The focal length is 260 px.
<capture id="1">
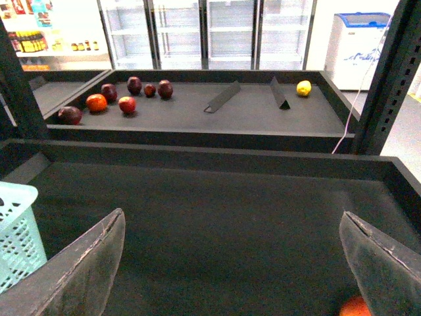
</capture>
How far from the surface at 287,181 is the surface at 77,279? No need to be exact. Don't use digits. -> seven hundred thirty-nine millimetres
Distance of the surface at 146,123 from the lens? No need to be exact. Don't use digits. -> one thousand ninety-two millimetres
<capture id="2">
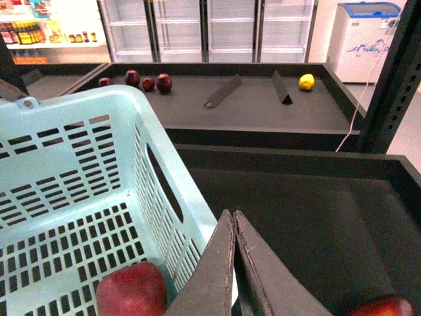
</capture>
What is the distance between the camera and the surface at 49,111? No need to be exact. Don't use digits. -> two hundred ninety-nine millimetres
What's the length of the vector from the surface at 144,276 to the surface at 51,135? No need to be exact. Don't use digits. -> two hundred four millimetres
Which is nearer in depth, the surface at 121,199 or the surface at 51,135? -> the surface at 51,135
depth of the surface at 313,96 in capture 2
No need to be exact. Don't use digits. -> one thousand two hundred two millimetres
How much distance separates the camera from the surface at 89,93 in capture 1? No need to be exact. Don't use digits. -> one thousand two hundred ninety-seven millimetres
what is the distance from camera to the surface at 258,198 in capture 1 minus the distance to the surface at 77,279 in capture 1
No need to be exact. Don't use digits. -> six hundred thirty millimetres
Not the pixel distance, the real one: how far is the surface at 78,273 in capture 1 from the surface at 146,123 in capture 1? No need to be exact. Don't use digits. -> one thousand sixty-six millimetres
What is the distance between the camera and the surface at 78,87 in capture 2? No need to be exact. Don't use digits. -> one thousand one hundred ninety-six millimetres
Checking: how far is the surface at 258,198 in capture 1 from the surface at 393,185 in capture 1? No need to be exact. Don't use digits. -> three hundred sixty-nine millimetres
